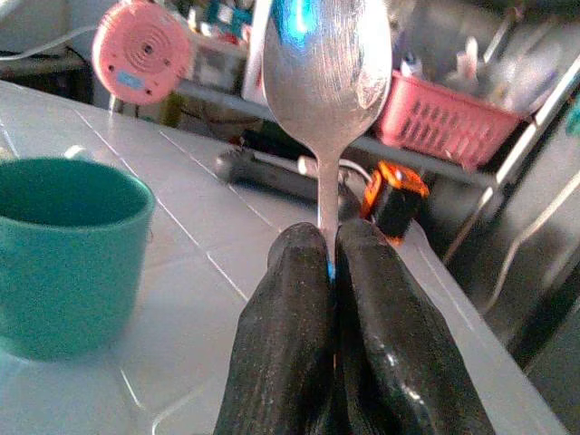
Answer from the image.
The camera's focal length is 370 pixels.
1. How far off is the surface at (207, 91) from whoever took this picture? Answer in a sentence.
Measured from the camera, the surface at (207, 91) is 63.3 centimeters away.
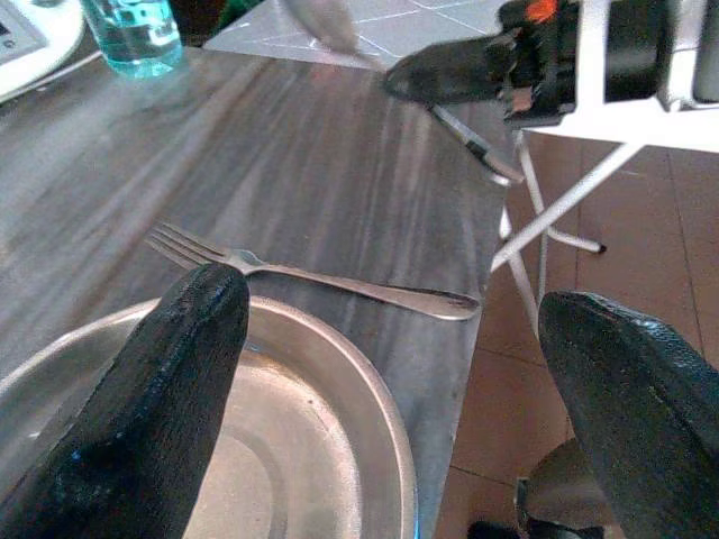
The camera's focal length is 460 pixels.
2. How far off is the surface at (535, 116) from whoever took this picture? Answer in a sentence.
Measured from the camera, the surface at (535, 116) is 23.2 centimeters away.
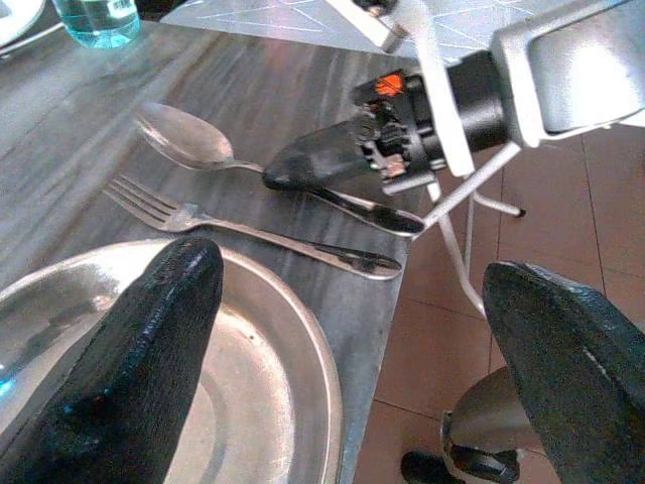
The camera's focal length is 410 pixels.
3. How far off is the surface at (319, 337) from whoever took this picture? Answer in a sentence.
Measured from the camera, the surface at (319, 337) is 17.0 centimeters away.
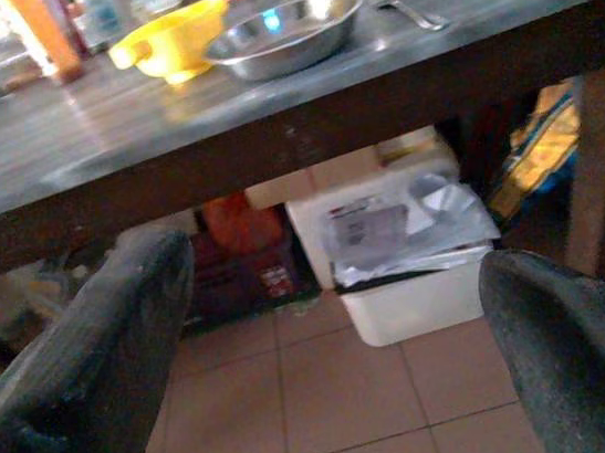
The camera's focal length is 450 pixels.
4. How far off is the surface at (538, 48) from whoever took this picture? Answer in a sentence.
Measured from the camera, the surface at (538, 48) is 38.3 centimeters away.
